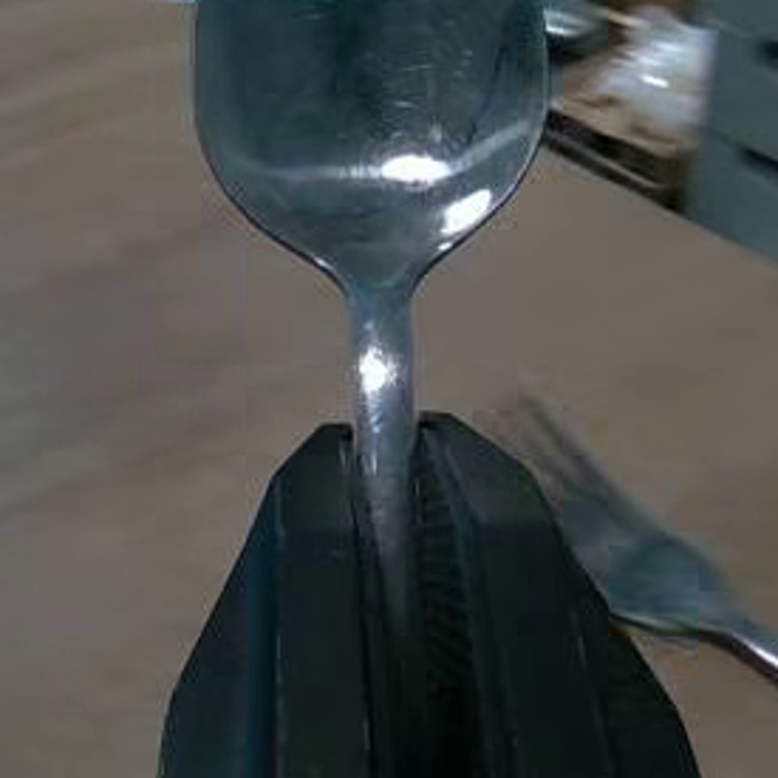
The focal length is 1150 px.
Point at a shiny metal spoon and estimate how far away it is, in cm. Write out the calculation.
Position in the image: (369, 15)
Edge pixels: (224, 188), (513, 188)
Size in pixels = 513 - 224 = 289 px
Physical size ~ 3.2 cm
Depth = focal length * physical size / size in pixels = 1150 * 3.2 / 289 = 12.7 cm
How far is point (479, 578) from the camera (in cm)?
8.0
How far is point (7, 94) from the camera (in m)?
0.391
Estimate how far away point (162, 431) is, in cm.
23.8
